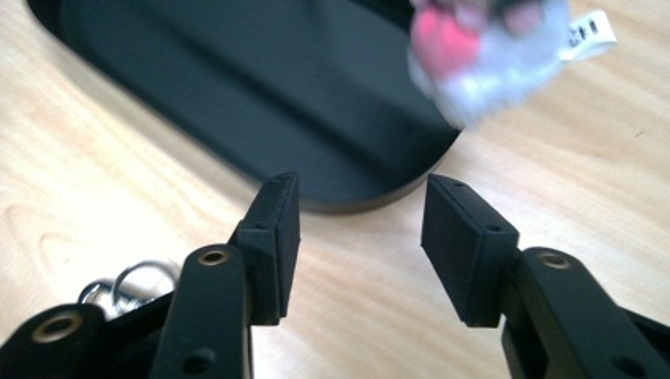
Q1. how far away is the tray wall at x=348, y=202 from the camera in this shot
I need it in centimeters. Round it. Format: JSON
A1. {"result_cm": 17}

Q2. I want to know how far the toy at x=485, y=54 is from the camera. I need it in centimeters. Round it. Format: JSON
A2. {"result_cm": 12}

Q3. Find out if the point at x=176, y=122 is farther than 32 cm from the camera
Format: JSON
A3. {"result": false}

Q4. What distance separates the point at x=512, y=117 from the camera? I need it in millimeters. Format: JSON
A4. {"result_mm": 205}

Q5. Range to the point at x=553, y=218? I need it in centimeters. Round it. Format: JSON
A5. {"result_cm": 19}

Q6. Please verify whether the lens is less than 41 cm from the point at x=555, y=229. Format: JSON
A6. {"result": true}

